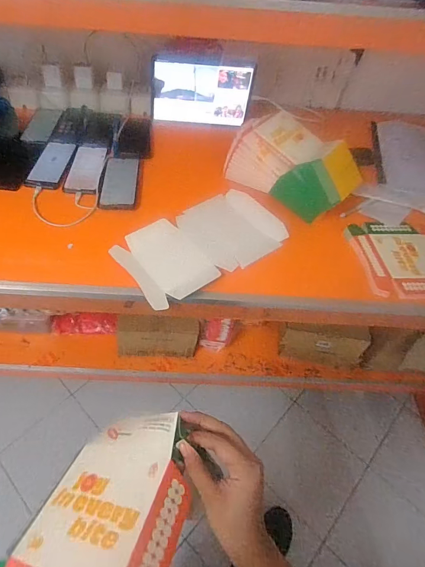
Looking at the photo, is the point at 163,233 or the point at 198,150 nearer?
the point at 163,233

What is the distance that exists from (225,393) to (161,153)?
84.0 cm

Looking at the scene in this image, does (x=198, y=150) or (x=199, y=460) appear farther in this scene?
(x=198, y=150)

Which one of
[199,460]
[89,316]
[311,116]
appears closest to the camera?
[199,460]

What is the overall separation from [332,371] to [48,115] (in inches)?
43.68

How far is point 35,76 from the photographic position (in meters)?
0.836

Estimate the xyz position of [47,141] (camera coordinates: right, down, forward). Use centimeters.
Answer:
(-38.6, -33.1, 77.5)

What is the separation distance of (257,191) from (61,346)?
89.9 cm

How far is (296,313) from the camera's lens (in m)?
1.209

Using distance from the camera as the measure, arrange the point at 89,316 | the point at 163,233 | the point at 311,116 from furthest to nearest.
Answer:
the point at 89,316
the point at 311,116
the point at 163,233

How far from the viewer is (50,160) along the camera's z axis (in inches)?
28.93

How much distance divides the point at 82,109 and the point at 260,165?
523 millimetres

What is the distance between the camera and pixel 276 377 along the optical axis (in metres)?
1.261

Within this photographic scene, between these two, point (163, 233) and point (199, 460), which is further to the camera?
point (163, 233)

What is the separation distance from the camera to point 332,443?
1.238 meters

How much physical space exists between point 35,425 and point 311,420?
957mm

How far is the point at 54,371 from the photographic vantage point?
1.253 metres

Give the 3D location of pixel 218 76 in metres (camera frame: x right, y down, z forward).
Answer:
(0.011, -0.489, 0.817)

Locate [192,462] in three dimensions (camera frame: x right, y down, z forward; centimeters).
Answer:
(-2.0, 16.1, 33.6)

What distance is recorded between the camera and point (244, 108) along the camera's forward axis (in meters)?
0.872

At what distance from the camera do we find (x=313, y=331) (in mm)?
1197

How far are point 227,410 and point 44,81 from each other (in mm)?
1158

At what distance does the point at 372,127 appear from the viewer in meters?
0.954
